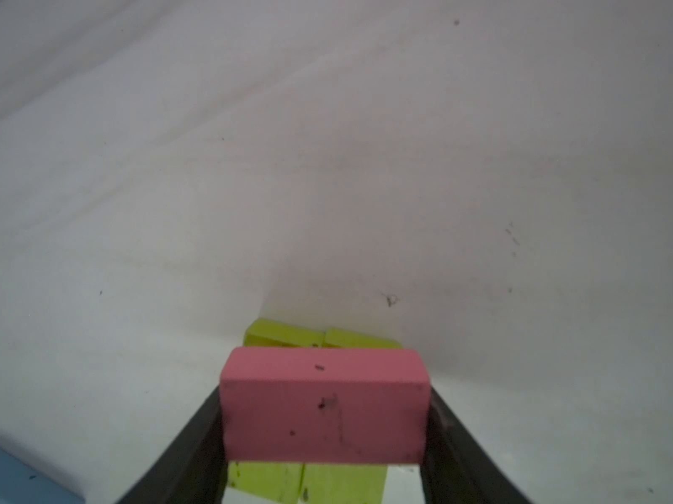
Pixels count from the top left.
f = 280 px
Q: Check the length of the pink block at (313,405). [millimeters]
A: 59 millimeters
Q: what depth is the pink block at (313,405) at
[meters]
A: 0.079 meters
